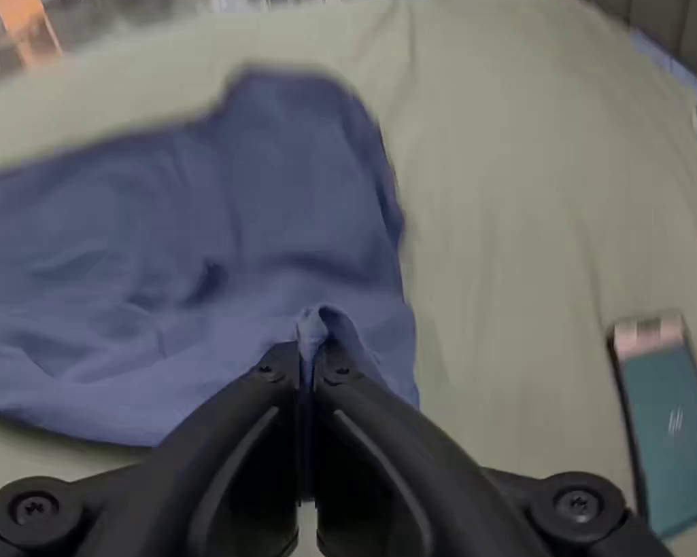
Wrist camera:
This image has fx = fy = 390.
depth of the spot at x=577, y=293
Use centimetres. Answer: 27.0 cm
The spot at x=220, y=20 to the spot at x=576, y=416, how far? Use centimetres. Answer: 91.7 cm
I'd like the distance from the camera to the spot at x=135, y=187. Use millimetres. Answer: 371 mm
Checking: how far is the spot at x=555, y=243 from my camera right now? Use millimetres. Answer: 297 mm
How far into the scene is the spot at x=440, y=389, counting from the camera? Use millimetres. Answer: 246 mm
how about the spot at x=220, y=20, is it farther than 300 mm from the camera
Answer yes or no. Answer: yes
